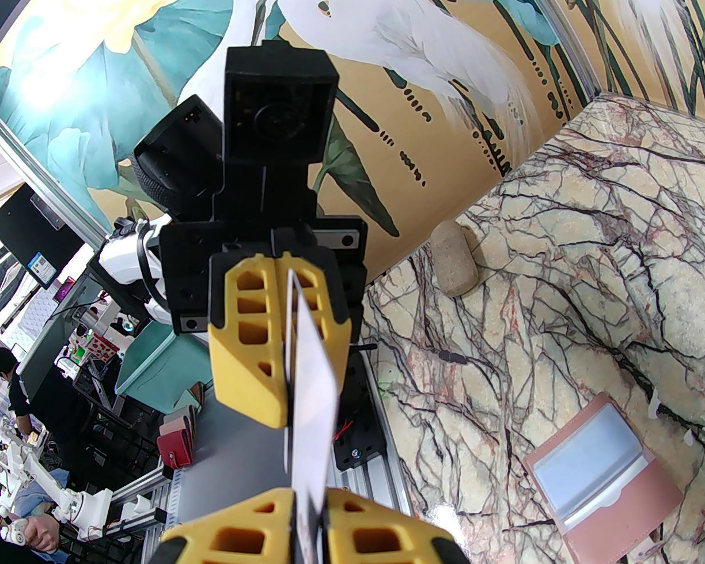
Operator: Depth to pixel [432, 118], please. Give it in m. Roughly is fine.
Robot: Roughly 0.65 m from the viewpoint.
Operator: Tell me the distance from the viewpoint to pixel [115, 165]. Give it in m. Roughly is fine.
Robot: Somewhere near 0.59 m.
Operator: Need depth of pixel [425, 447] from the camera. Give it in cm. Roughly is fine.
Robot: The camera is 40 cm from pixel [425, 447].
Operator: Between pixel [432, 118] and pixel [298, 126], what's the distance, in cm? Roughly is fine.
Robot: Estimated: 60 cm.
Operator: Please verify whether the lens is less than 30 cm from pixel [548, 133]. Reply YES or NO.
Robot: NO
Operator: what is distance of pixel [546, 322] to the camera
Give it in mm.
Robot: It's about 408 mm away.
